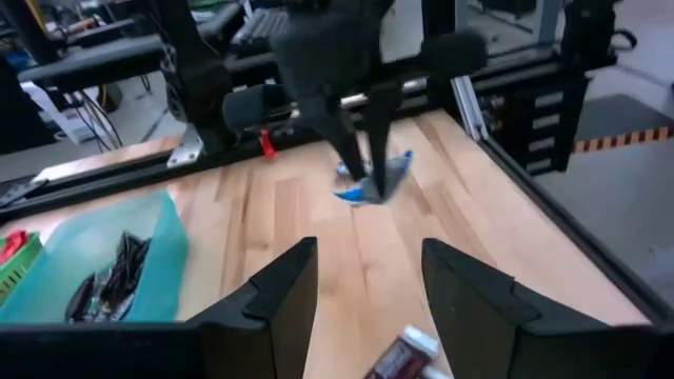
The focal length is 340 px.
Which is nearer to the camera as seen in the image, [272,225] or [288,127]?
[272,225]

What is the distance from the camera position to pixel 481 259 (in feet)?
0.997

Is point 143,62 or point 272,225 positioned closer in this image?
point 272,225

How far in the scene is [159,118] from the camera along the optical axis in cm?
322.9

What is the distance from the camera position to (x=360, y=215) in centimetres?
38.4

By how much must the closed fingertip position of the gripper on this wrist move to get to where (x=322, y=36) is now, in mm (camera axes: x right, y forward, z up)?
(-19, 70, 102)

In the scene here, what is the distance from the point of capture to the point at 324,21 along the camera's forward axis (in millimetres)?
177

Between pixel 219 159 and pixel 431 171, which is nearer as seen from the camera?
pixel 431 171

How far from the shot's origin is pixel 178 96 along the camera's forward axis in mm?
447

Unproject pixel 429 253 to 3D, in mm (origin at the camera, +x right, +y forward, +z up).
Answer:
(26, 98, -17)

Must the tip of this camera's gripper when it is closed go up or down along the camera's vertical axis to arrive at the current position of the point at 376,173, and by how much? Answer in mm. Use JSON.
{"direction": "up", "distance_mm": 34}

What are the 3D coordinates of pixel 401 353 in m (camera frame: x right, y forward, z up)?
(0.045, 0.248, -0.117)

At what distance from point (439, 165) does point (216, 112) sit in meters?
0.323

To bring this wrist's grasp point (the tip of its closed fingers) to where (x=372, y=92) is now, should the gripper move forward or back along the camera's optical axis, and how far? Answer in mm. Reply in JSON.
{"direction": "forward", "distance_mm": 121}

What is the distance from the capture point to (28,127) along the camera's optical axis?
3165mm

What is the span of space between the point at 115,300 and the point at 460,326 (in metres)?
0.347

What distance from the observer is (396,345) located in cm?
25.4

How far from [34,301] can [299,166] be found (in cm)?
31.7

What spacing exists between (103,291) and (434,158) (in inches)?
15.35

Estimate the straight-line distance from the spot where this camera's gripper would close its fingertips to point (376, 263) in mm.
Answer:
222

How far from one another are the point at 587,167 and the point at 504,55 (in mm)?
1290

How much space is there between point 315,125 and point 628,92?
2445 mm

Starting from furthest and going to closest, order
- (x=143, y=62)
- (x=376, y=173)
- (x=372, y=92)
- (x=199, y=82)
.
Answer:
(x=143, y=62)
(x=199, y=82)
(x=376, y=173)
(x=372, y=92)

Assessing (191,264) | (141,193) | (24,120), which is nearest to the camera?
(191,264)

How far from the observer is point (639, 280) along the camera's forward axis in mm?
255

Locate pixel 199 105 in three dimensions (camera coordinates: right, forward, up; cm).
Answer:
(-19.2, 46.5, 11.9)

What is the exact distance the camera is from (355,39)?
0.589ft
